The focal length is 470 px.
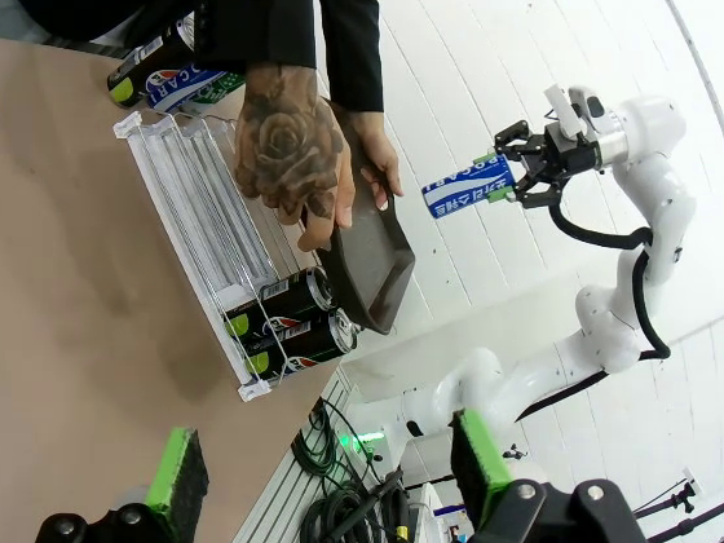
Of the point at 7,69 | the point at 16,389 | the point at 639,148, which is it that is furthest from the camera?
the point at 639,148

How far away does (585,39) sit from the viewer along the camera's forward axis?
172.2cm

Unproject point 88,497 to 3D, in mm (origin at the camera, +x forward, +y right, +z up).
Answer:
(299, -217, -180)

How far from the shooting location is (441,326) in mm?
2231

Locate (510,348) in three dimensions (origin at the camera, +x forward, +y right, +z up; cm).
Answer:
(219.2, 72.4, -37.1)

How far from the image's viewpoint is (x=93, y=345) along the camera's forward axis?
36.9 cm

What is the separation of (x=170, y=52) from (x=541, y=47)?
178.8 centimetres

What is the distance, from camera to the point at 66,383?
12.83 inches

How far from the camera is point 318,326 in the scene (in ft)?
1.73

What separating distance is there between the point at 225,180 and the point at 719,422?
119.64 inches

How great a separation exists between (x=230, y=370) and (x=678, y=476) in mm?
3096

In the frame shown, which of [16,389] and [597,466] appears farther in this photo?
[597,466]

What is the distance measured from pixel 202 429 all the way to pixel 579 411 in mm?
2405

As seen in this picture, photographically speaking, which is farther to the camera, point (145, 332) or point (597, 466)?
point (597, 466)

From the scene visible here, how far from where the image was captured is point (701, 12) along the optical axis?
1.51 m

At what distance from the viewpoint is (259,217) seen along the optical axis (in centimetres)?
77.6

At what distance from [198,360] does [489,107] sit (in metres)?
1.77

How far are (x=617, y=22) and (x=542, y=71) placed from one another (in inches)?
17.86

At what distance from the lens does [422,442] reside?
236.0 cm

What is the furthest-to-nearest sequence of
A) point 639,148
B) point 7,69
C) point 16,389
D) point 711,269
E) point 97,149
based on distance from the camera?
point 711,269, point 639,148, point 97,149, point 7,69, point 16,389

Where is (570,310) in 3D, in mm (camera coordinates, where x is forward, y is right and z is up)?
(2088, 999, -183)

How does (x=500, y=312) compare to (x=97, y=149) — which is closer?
(x=97, y=149)

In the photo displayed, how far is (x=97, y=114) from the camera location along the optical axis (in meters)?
0.47
